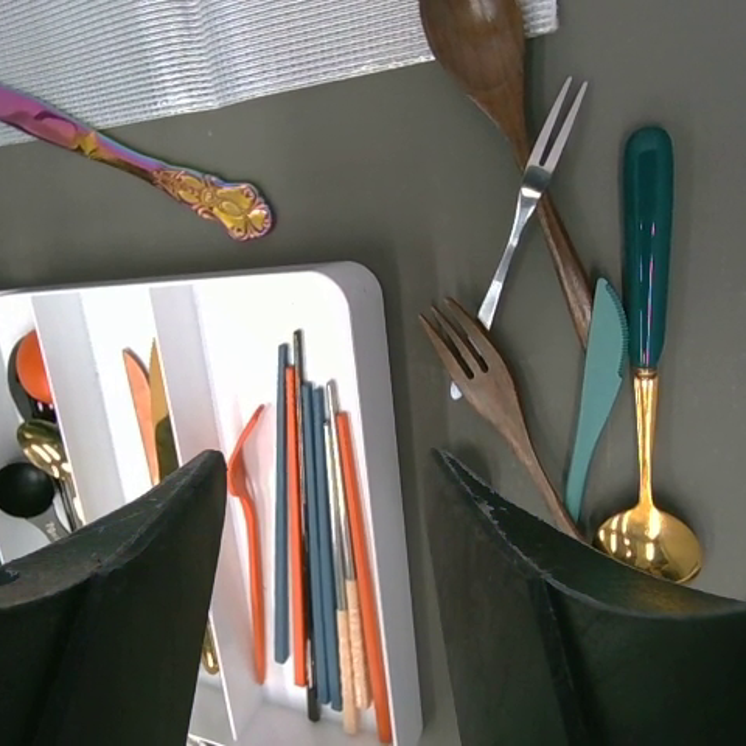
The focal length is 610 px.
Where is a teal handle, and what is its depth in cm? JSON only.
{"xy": [647, 162], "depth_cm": 20.5}
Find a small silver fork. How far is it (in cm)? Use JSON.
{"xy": [541, 163], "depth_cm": 22.0}
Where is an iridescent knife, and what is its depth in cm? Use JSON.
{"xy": [230, 202], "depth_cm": 28.3}
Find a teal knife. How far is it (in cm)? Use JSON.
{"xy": [606, 358], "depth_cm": 22.7}
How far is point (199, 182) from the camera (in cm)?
28.7
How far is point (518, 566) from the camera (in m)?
0.08
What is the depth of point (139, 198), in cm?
30.8
